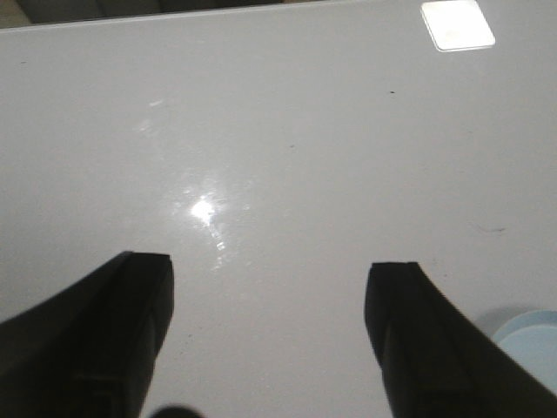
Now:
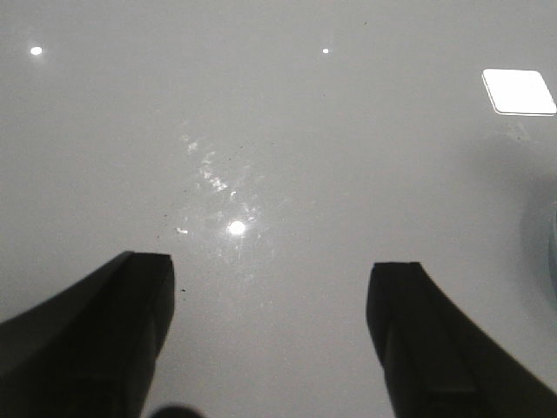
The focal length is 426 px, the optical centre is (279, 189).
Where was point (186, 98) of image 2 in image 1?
hidden
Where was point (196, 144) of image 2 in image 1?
hidden
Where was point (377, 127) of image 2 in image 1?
[315, 288]
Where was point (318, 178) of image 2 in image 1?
[267, 365]
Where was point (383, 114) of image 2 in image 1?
[320, 269]
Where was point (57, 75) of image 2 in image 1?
out of view
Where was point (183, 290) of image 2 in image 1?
out of view
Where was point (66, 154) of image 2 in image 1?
hidden
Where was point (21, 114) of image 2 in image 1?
out of view
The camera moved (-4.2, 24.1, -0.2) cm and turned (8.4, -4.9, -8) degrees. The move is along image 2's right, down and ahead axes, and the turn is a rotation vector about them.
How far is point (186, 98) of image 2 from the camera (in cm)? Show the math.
In image 1: hidden, so can't triangulate
Depth by eye ~ 44.8 cm
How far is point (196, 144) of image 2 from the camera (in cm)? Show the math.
In image 1: hidden, so can't triangulate
Depth by eye ~ 41.3 cm
